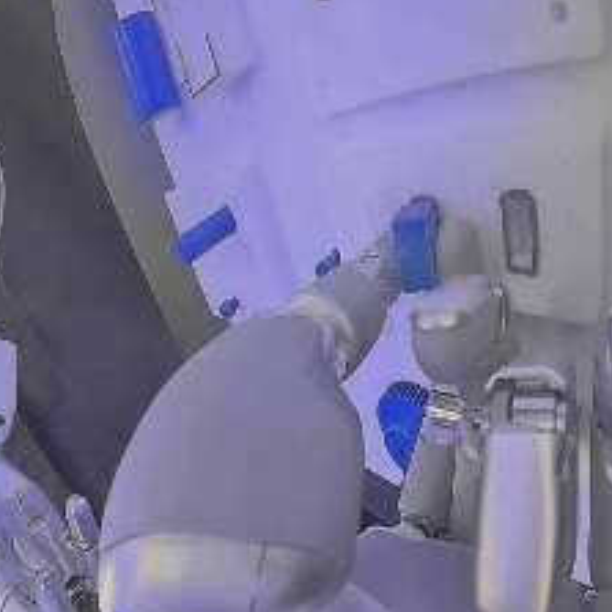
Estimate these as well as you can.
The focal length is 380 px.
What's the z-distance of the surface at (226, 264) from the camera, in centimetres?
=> 29.3 centimetres.
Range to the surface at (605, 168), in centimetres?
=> 7.8 centimetres.
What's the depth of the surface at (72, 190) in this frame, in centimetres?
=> 96.5 centimetres.
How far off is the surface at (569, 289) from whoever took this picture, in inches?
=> 3.9 inches.
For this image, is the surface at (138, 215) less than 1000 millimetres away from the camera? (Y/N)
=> Y.
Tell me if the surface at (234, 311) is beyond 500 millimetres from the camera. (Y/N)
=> N.
